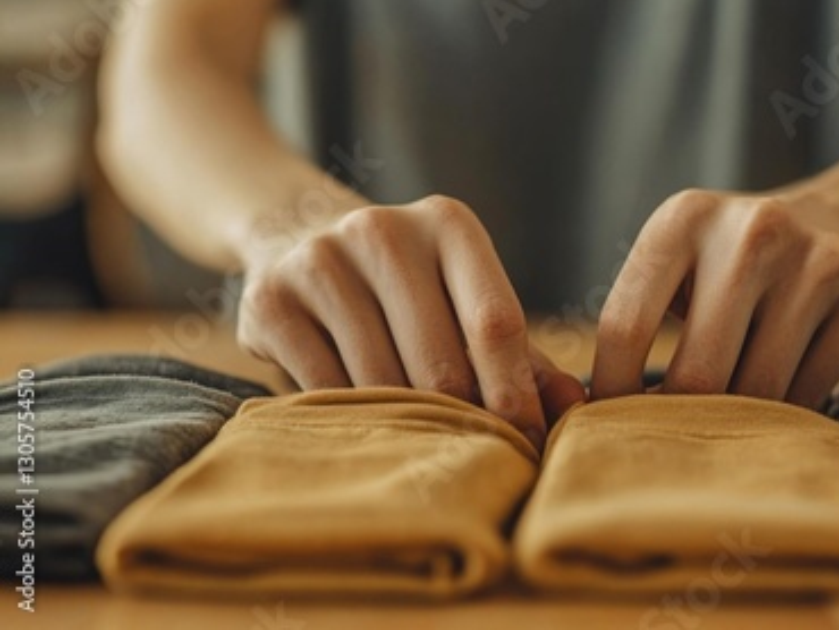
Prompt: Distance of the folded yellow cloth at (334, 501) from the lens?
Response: 67.6 centimetres.

